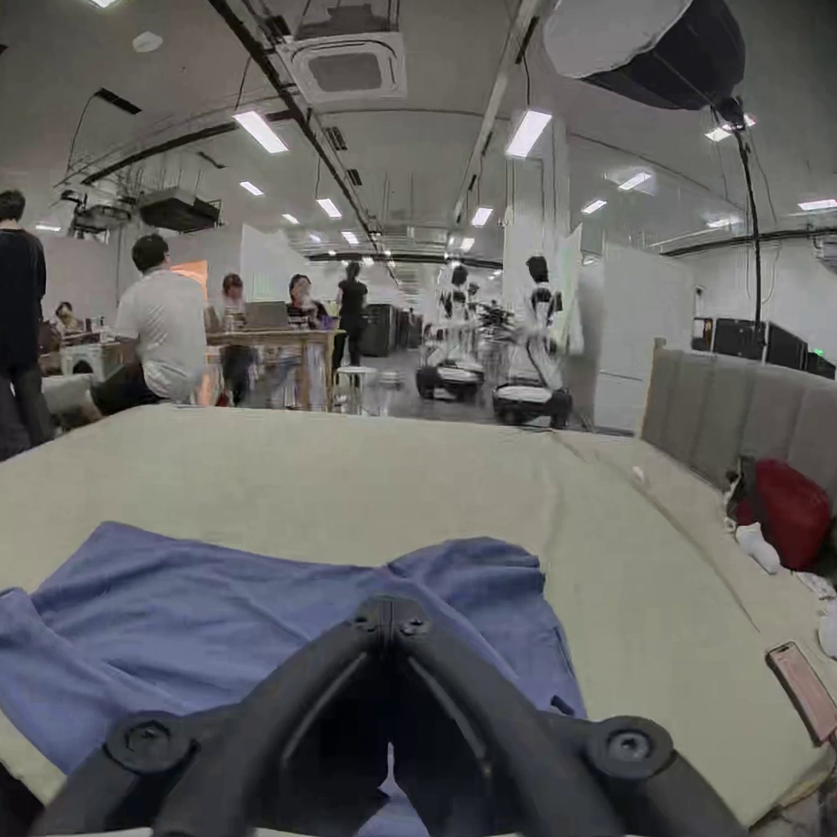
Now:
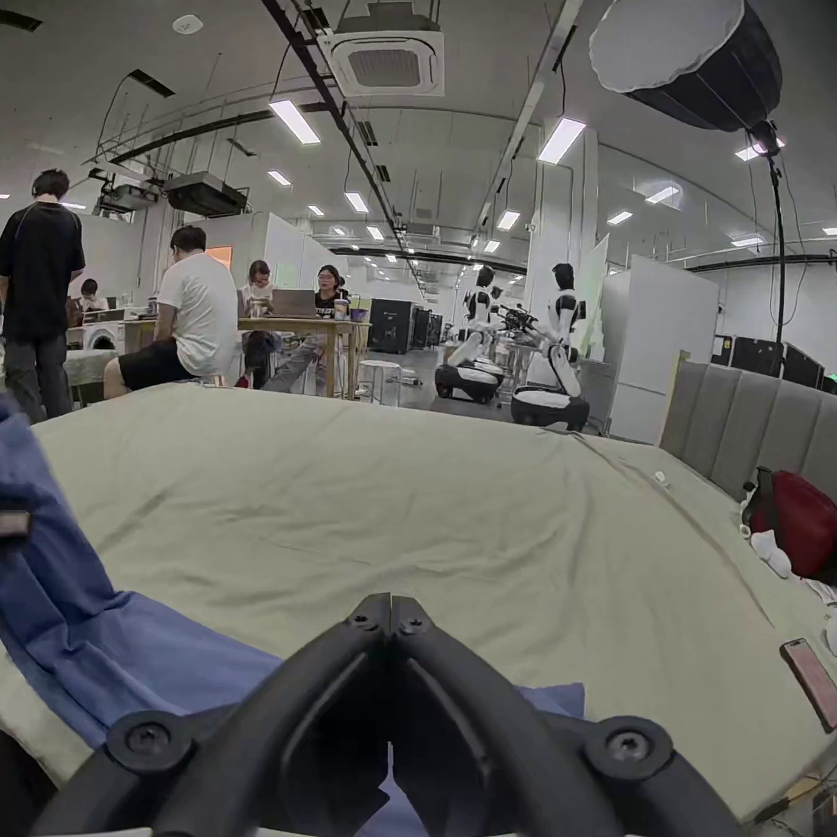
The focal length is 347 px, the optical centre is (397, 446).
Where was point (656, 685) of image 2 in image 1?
[624, 705]
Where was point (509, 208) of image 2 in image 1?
[481, 205]
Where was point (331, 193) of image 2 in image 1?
[303, 200]
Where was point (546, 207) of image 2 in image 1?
[519, 200]
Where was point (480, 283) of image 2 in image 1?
[455, 281]
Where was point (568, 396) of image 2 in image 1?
[549, 390]
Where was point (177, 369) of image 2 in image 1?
[145, 392]
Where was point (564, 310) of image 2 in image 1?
[540, 303]
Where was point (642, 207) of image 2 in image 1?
[615, 195]
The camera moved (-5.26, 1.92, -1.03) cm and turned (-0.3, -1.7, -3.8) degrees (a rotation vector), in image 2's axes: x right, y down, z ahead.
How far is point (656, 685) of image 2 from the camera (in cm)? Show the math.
In image 1: (624, 705)
Lens distortion: too large to triangulate
Depth by eye ~ 22.2 cm
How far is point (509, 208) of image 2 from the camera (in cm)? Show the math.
In image 1: (481, 205)
Lens distortion: too large to triangulate
Depth by eye ~ 571.5 cm
